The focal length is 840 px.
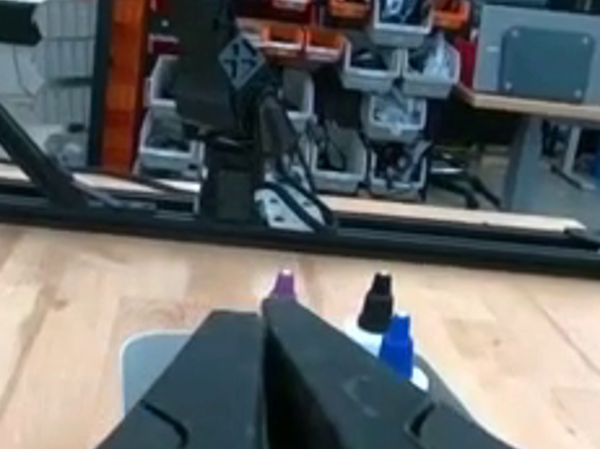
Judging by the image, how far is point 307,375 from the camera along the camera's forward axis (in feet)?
0.27

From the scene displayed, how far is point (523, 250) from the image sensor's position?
784mm

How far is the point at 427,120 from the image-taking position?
2.36 m

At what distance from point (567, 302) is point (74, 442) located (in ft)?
1.45

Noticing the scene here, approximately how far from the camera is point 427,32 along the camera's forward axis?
2269mm

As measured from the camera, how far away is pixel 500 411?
0.53 metres

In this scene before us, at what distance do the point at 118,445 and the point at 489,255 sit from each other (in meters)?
0.73

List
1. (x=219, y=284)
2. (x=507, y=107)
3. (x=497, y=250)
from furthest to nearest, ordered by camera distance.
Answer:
(x=507, y=107)
(x=497, y=250)
(x=219, y=284)

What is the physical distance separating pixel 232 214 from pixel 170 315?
6.76 inches

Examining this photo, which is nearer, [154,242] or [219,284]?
[219,284]

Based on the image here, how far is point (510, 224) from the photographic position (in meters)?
0.85

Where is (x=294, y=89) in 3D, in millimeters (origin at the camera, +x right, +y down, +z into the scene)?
(-23, -370, 2300)

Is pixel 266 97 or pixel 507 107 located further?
pixel 507 107

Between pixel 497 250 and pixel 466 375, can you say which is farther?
pixel 497 250

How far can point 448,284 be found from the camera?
717mm

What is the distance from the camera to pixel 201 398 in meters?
0.07

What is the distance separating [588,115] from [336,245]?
1748mm

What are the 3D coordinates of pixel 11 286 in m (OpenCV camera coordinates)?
(-0.210, 0.045, 0.589)

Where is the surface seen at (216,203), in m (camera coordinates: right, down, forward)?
(-0.075, -0.019, 0.732)

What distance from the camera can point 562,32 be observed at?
2318mm

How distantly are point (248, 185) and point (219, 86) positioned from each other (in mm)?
98

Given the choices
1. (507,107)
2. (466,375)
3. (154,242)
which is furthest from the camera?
(507,107)

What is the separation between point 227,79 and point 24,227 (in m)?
0.22
